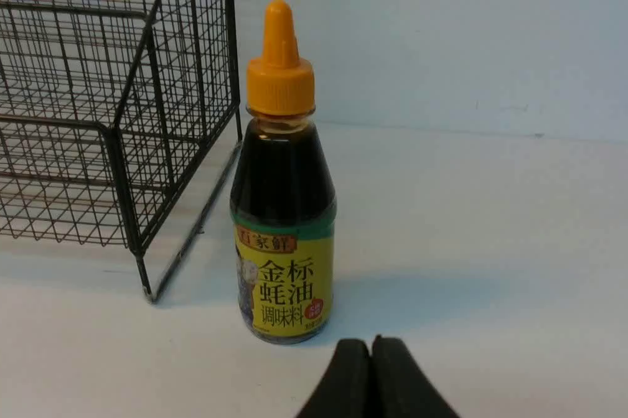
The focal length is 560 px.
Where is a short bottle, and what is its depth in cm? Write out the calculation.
Location: (284, 205)
Edge pixels: (235, 172), (329, 172)
Size in the image = 329 - 235 = 94 px
Physical size ~ 5.0 cm
Depth = focal length * physical size / size in the image = 560 * 5.0 / 94 = 29.8 cm
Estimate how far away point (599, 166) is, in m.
0.551
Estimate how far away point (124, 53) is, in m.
0.564
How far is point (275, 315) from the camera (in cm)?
34.7
